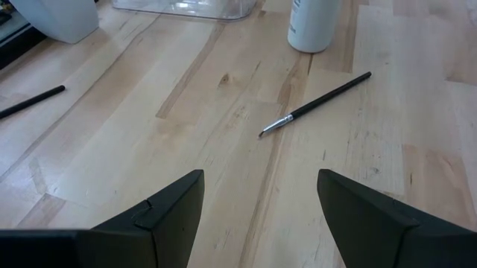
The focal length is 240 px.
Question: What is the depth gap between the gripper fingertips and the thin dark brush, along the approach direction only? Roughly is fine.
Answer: Around 120 millimeters to go.

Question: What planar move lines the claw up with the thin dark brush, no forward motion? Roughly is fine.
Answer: Jog 59 millimeters right and 8 millimeters up.

